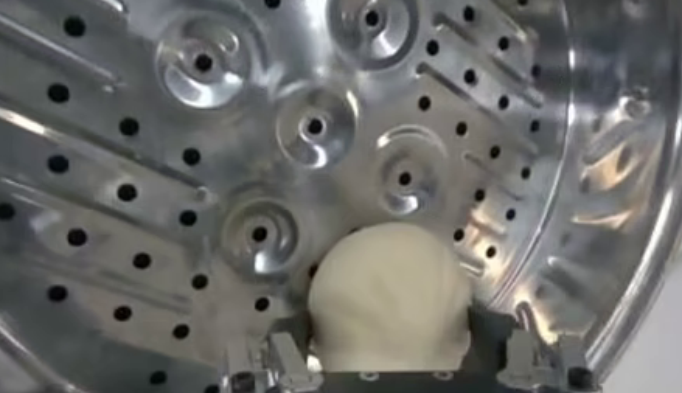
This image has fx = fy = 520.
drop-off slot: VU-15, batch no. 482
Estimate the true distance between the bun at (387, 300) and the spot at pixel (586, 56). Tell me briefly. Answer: 15.7 centimeters
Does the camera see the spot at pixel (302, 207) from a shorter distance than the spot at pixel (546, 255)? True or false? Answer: True
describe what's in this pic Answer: A gripper is at a smooth, pale, bun-like object in front of a shiny metal steamer-style tray with holes in it.
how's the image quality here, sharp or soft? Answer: It's a bit soft and low-res, with bright reflections off the metal.
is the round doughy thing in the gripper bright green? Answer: No, it's pale cream.
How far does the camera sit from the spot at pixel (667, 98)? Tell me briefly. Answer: Close to 21.2 centimeters.
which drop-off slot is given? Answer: The drop-off slot is VU-15.
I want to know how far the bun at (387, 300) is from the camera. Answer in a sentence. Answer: I'd say 23.4 centimeters.
